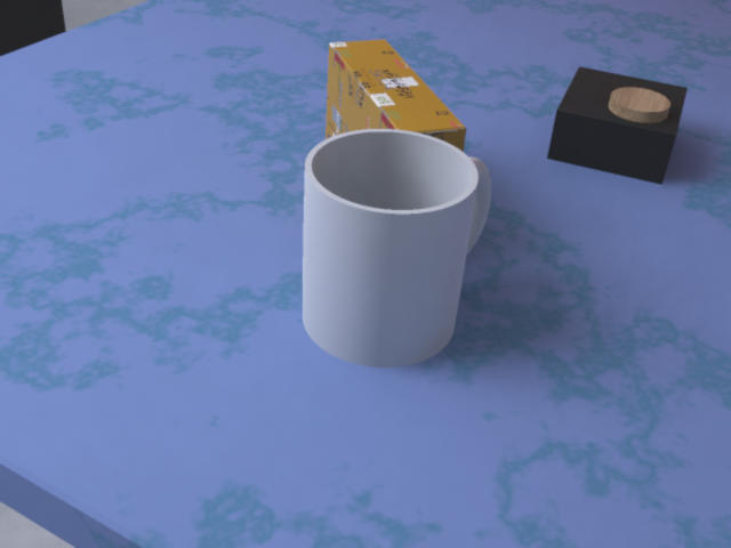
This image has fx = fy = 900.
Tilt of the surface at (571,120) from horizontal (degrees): 90°
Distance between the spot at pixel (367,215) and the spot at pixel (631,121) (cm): 26 centimeters
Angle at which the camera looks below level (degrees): 35°
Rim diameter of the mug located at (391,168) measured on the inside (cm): 7 centimeters
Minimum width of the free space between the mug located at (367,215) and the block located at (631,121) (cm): 14 centimeters
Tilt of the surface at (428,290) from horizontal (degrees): 90°
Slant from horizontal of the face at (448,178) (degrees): 90°
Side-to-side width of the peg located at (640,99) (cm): 4 centimeters
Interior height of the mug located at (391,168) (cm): 7 centimeters
